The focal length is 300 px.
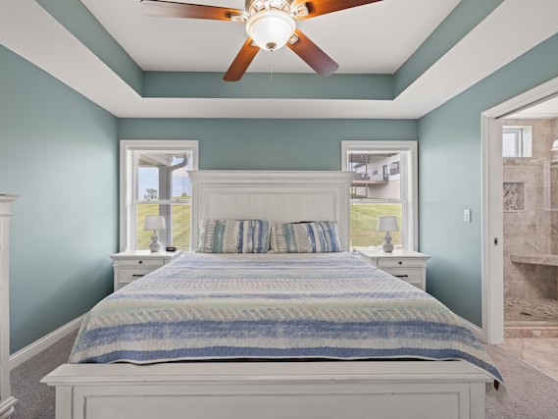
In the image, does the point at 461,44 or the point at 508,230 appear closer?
the point at 461,44

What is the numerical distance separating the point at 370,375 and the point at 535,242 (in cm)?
386

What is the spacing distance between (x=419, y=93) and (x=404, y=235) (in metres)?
1.79

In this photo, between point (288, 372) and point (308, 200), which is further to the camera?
point (308, 200)

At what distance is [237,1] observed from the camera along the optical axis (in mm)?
2131

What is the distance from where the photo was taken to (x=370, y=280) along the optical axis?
187 centimetres

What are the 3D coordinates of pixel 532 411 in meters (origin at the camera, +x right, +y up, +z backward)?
(1.50, -1.20, -1.80)

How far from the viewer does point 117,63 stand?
2609 millimetres

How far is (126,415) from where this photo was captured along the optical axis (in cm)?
129

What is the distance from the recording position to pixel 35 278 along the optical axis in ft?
7.97

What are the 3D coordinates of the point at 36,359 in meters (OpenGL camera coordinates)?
(-1.91, -1.18, -2.33)

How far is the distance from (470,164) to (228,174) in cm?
252

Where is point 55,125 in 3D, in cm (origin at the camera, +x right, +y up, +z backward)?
(-198, 75, -262)

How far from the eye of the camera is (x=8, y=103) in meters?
2.15

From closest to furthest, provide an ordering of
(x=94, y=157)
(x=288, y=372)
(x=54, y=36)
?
(x=288, y=372)
(x=54, y=36)
(x=94, y=157)

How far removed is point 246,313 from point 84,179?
2605 mm

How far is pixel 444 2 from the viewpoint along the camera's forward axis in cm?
215

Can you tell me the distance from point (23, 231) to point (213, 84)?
2.15m

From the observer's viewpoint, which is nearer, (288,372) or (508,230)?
(288,372)

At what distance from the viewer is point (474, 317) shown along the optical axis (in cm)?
283

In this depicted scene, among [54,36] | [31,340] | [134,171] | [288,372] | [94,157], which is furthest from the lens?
[134,171]

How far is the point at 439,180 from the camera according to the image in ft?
11.2

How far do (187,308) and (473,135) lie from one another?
2.89m
